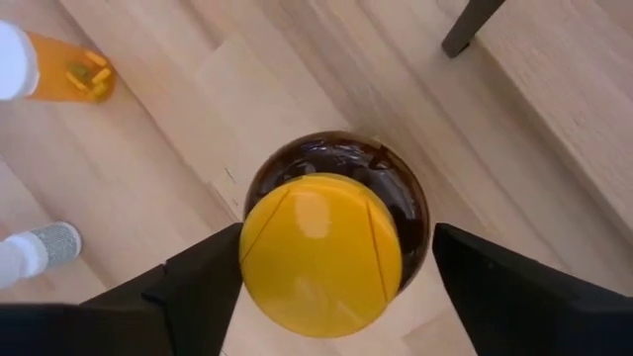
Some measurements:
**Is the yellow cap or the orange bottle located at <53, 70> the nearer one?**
yellow cap

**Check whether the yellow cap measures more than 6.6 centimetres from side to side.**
no

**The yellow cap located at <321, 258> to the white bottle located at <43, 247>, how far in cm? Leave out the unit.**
26.6

